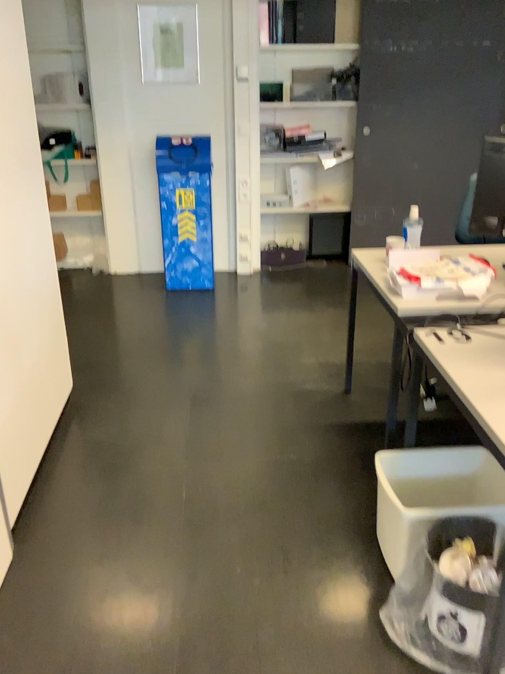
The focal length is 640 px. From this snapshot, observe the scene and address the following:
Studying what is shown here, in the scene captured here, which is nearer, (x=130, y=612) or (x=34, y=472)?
(x=130, y=612)

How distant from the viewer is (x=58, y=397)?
286cm

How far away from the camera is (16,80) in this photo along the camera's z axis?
7.82 ft

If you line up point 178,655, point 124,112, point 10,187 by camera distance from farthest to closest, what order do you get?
point 124,112, point 10,187, point 178,655

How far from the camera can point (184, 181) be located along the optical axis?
4.44 meters

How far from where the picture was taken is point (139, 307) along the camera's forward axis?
446cm

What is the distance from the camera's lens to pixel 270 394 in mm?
3233

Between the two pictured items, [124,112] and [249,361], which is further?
[124,112]

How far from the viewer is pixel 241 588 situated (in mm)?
2019

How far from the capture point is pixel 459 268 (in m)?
2.60

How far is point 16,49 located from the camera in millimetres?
2411

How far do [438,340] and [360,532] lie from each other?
0.75 m

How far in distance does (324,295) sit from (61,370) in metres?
2.27

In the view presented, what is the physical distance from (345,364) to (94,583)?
63.3 inches

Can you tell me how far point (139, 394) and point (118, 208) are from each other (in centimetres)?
222

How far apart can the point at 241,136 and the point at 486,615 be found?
3961 mm

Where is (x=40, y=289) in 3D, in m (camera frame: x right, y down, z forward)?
(-0.88, -0.20, 2.66)

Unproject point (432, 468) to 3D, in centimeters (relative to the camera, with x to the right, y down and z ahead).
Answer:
(61, 45, 216)

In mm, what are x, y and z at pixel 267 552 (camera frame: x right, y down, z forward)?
(52, 730, 2159)

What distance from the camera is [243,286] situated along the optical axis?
4.85 m

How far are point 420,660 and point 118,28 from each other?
14.2ft

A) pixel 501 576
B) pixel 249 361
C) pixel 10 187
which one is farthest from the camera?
pixel 249 361

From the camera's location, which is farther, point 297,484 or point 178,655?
point 297,484
